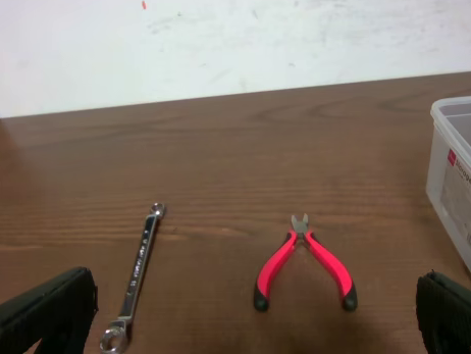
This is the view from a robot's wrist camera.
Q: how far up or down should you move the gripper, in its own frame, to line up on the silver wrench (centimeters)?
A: down: 15.3 centimetres
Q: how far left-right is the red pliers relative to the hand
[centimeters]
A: right: 3.9 centimetres
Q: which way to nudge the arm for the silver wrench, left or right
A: left
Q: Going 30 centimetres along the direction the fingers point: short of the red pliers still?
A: no
